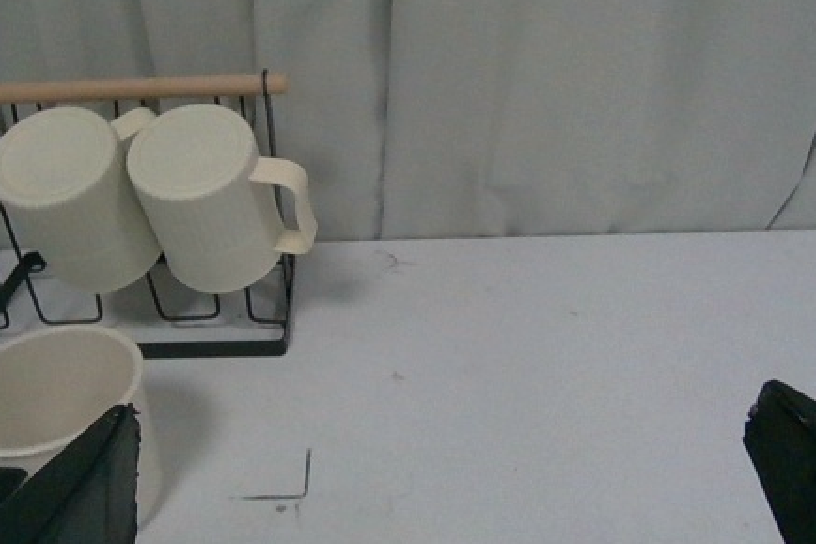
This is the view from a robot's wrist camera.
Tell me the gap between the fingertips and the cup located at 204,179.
0.333 meters
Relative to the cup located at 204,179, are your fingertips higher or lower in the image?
lower
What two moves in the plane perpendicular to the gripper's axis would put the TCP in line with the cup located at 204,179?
0.091 meters left, 0.110 meters down
